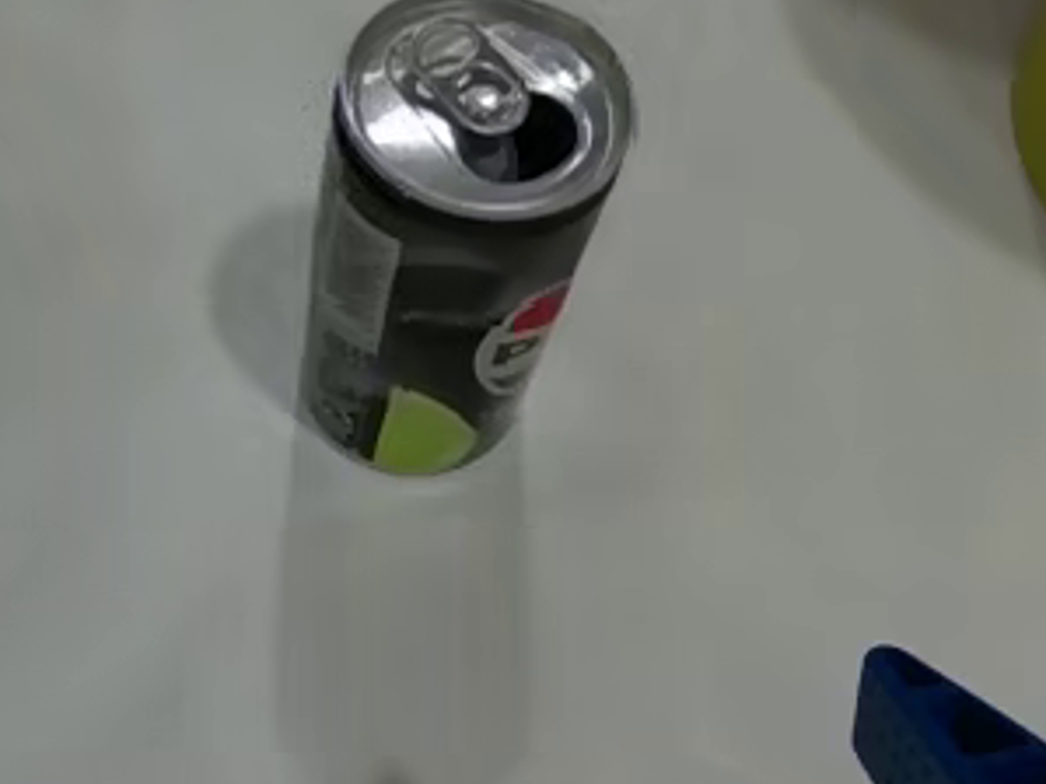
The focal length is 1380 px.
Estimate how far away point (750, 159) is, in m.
0.365
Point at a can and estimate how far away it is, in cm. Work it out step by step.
Position in the image: (460, 169)
Edge pixels: (323, 179), (569, 280)
Size in the image = √((569 − 323)² + (280 − 179)²) = 266 px
Real size ≈ 4.7 cm
Distance = focal length × real size / size in the image = 1380 × 4.7 / 266 = 24.4 cm
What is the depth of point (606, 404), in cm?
32.1
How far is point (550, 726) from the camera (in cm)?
27.9
